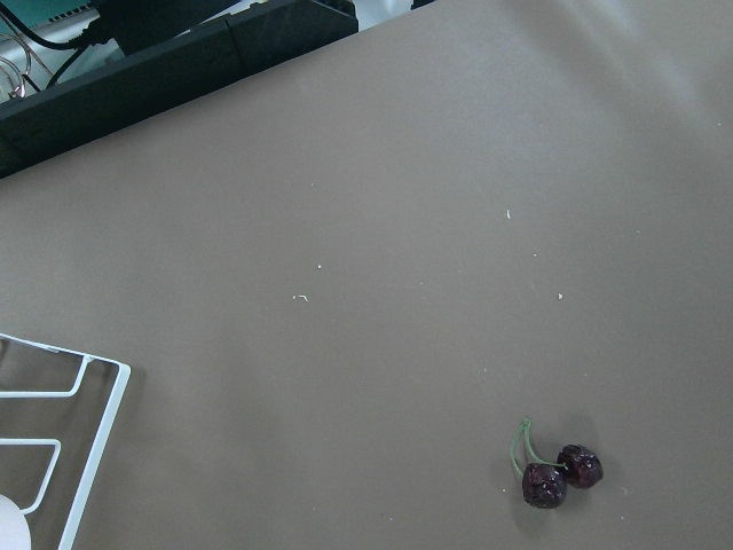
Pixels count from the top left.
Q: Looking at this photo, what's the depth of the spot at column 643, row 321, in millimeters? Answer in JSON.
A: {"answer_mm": 374}
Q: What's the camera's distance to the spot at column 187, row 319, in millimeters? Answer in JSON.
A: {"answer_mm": 378}
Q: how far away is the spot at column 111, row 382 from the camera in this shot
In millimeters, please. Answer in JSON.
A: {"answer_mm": 364}
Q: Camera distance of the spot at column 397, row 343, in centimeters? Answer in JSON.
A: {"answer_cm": 37.1}
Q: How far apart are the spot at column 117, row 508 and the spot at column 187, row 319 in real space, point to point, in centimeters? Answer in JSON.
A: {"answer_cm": 12.8}
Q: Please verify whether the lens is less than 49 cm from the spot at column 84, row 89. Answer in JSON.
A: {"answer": true}
